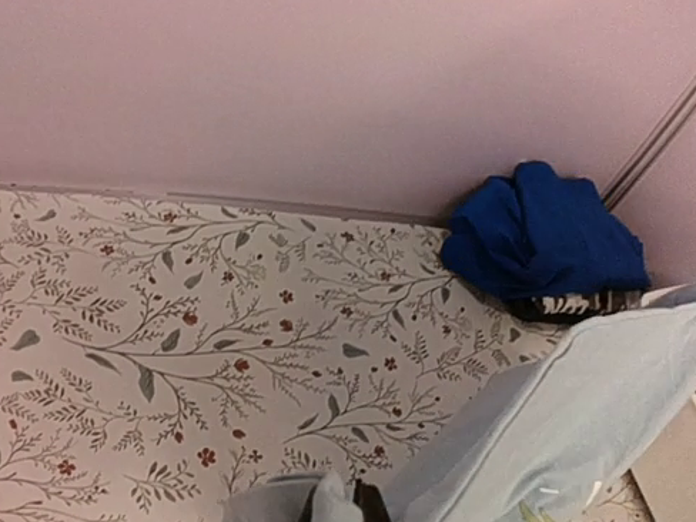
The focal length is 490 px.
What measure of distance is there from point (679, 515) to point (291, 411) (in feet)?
1.678

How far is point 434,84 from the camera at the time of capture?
578 mm

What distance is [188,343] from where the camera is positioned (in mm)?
470

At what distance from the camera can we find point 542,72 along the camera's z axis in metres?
0.597

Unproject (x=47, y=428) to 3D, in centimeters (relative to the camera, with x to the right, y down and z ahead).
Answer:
(-26.5, 14.9, 35.6)

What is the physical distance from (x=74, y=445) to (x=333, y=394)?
10.32 inches

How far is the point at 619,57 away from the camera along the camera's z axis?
0.600 meters

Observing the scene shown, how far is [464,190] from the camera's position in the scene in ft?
2.468

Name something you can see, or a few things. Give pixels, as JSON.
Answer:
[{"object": "shirt", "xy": [574, 417]}]

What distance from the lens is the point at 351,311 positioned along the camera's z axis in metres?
0.578

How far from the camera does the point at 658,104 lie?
2.281ft

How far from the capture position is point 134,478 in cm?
36.3

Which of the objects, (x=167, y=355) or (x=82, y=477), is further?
(x=167, y=355)

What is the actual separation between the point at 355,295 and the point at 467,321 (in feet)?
0.530

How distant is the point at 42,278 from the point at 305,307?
0.979 ft

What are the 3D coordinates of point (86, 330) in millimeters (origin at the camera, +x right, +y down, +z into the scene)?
(-259, 69, 432)

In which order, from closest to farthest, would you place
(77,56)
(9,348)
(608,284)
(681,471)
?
(9,348) → (77,56) → (681,471) → (608,284)

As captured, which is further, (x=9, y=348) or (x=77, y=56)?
(x=77, y=56)
